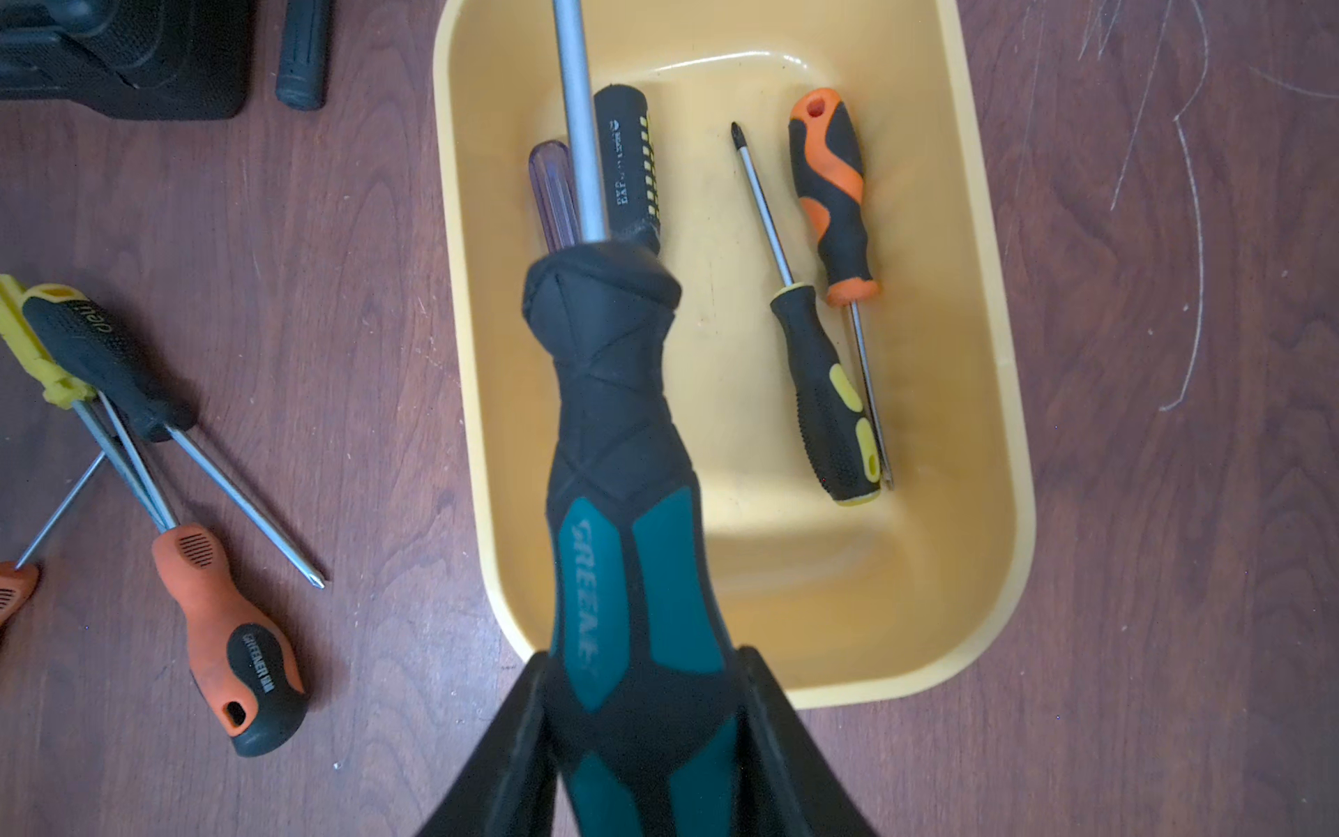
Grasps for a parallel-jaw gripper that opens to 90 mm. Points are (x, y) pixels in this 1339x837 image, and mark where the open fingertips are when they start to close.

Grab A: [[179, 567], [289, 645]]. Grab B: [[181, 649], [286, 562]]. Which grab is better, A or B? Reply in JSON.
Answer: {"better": "B", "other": "too_narrow"}

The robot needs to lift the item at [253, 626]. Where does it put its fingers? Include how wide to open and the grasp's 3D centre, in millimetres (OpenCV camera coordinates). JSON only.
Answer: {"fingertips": [[180, 637], [331, 635]], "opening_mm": 73, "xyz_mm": [-178, 95, 212]}

